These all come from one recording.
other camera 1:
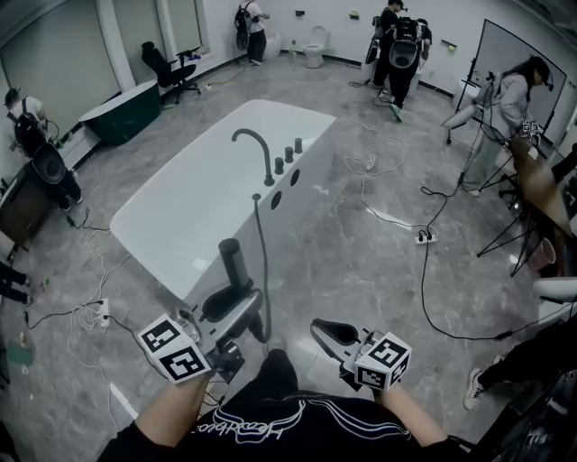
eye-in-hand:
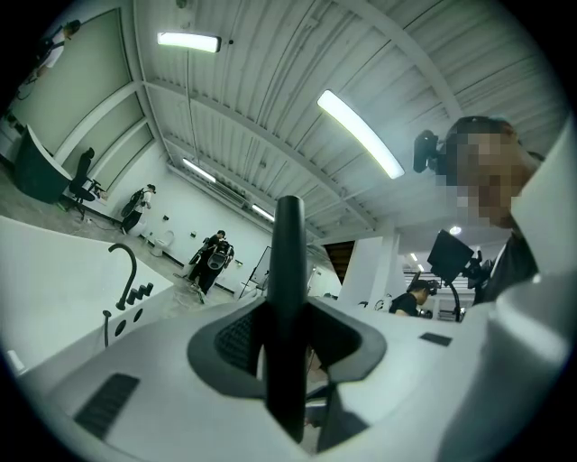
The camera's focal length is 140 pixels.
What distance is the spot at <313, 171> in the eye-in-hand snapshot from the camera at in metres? 2.01 meters.
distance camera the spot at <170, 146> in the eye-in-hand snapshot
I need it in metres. 2.91 meters.
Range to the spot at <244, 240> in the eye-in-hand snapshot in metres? 4.51 meters.
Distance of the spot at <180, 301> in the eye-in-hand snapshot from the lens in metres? 1.83 meters.
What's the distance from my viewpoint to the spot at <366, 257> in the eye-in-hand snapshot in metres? 2.55 meters.
